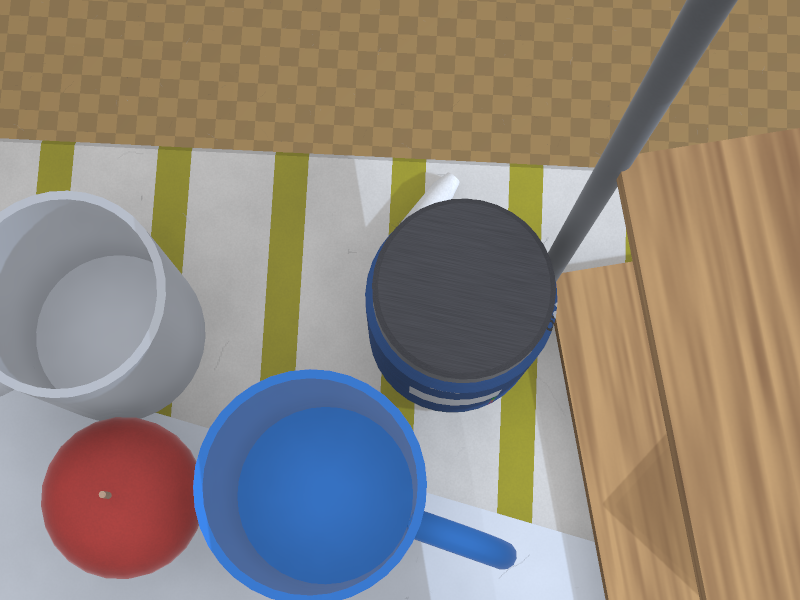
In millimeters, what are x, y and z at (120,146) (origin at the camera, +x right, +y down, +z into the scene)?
(-117, -64, 567)

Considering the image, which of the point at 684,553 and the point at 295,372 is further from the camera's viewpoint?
the point at 684,553

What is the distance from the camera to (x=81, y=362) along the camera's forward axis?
0.55 meters

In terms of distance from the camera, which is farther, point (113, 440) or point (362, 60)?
point (362, 60)

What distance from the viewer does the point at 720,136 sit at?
1.54m

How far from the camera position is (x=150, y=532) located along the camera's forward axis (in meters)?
0.49

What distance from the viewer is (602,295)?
54.7 centimetres

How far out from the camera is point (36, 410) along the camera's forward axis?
21.50 inches

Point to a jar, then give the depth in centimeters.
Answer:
[459, 304], 45.2 centimeters

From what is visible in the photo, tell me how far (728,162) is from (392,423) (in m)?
0.16

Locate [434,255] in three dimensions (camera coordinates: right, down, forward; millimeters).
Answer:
(12, -15, 455)

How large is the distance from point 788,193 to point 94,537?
269mm

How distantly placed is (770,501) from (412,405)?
210 mm

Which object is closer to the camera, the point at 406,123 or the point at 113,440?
the point at 113,440

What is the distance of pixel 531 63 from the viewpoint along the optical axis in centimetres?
155.3

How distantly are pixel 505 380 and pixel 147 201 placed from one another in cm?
18.3

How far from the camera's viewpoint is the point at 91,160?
22.24 inches

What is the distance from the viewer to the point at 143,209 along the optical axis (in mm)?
561
